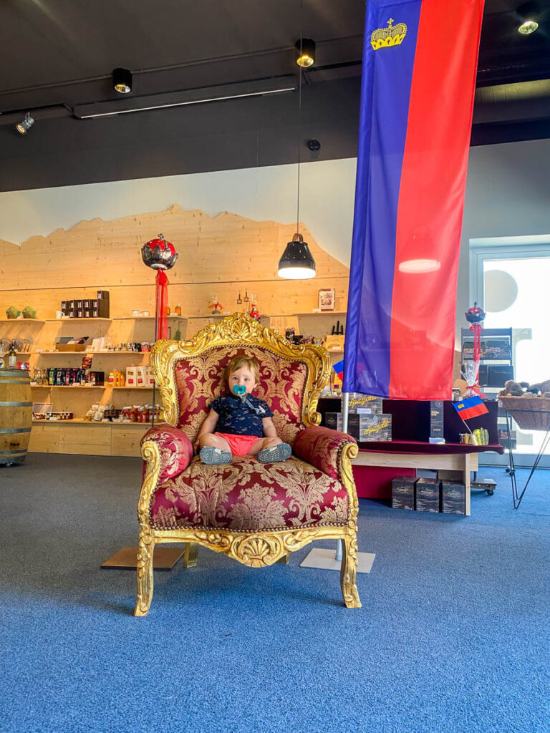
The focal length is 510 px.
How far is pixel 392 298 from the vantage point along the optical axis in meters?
2.51

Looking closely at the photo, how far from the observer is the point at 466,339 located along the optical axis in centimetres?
552

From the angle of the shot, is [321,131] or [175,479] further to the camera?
[321,131]

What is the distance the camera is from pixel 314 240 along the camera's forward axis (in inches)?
269

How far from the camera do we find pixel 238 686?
157 cm

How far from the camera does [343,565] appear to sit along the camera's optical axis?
221 cm

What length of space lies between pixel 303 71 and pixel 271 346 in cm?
439

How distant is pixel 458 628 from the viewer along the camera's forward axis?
199 cm

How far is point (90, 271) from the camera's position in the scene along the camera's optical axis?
7441mm

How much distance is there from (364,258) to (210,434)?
1198mm

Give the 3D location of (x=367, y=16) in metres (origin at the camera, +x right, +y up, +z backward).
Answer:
(0.46, 1.76, -2.59)

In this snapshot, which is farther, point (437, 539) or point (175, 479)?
point (437, 539)

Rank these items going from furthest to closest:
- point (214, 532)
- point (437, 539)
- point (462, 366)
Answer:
point (462, 366)
point (437, 539)
point (214, 532)

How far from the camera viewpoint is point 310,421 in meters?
2.84

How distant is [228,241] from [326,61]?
248 centimetres

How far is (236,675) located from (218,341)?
175 centimetres

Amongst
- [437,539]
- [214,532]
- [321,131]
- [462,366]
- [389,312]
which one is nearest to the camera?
[214,532]

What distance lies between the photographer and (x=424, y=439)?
4.30 meters

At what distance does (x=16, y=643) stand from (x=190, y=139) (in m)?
6.79

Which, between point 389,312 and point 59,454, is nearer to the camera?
point 389,312

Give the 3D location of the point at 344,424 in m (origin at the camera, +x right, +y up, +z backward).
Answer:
(0.36, -0.31, -2.70)

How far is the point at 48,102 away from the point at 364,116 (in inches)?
228

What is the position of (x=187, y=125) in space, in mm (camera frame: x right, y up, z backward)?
(-1210, 3323, -7070)
